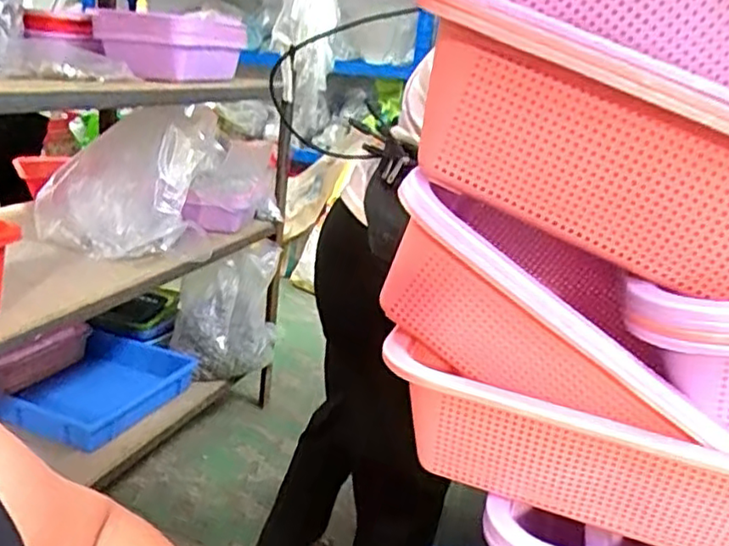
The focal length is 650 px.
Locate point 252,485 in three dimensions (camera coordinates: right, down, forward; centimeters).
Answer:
(-27.9, 53.0, 161.4)

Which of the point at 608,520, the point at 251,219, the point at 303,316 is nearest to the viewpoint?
the point at 608,520

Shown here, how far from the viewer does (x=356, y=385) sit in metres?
0.96

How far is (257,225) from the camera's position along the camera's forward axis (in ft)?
5.16

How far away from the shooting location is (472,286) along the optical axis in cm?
33.7

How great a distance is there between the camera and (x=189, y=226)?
1.37 m

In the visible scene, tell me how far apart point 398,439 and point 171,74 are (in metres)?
0.80

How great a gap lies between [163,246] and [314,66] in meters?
0.49

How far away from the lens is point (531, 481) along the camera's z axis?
0.35 metres

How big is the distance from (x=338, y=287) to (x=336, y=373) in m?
0.19

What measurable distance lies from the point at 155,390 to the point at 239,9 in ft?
5.51

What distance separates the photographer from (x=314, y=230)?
2.58 m

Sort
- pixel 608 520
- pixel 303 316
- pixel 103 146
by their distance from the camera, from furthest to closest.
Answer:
pixel 303 316
pixel 103 146
pixel 608 520

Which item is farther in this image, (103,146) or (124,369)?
(124,369)

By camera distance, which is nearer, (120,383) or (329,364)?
(329,364)

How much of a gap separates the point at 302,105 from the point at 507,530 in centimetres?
123.7

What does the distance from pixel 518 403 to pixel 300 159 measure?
8.036 feet

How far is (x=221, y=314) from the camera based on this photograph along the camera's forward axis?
1555mm

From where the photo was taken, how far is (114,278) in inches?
49.82

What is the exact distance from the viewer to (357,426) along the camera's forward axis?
39.16 inches

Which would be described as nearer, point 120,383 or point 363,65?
point 120,383

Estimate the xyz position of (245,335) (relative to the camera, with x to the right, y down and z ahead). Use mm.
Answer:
(-291, 152, 1583)

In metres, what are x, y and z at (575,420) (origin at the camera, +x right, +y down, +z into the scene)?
(0.102, 0.071, 0.311)
